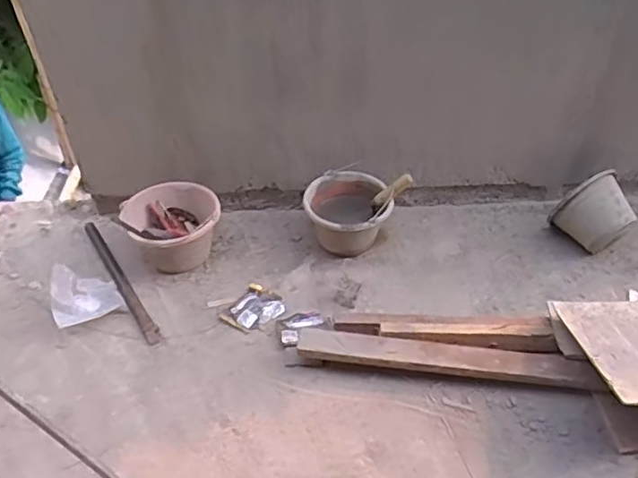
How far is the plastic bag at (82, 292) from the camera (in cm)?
134.2
